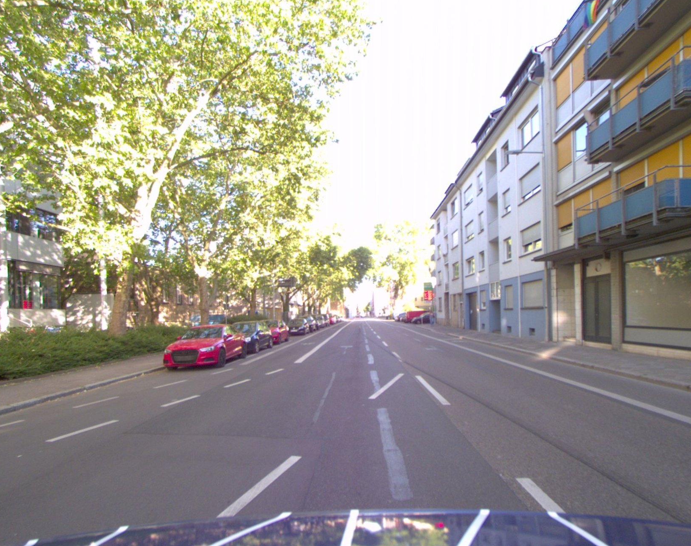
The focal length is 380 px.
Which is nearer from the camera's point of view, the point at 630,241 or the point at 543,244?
the point at 630,241

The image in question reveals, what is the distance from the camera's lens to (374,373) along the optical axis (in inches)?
417

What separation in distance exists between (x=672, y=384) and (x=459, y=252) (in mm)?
26697

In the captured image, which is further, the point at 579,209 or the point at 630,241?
the point at 579,209

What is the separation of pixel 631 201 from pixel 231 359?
12940mm

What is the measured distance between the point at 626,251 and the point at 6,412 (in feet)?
55.2

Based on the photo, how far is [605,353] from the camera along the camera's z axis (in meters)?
12.8

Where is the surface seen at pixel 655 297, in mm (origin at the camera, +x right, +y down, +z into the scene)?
(10320, 869, 12494)

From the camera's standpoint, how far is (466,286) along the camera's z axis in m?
31.6

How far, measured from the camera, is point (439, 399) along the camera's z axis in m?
7.19

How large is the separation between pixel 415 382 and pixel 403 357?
5290 millimetres

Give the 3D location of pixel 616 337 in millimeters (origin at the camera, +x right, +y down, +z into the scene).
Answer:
(9194, 2208, 12618)

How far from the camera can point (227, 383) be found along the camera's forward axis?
9895 millimetres

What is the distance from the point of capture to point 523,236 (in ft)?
67.9

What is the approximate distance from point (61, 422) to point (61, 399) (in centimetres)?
217

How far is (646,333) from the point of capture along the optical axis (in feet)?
37.7

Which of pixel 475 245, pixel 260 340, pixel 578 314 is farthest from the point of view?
pixel 475 245

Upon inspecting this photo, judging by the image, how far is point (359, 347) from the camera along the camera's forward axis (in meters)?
19.0

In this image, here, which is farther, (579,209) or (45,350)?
(579,209)

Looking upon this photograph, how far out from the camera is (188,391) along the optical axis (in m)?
8.99

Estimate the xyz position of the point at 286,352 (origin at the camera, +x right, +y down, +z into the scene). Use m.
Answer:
(-2.71, 3.76, 17.58)

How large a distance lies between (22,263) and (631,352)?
3297 cm

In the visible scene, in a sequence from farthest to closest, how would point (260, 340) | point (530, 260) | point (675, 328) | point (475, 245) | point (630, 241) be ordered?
point (475, 245)
point (530, 260)
point (260, 340)
point (675, 328)
point (630, 241)
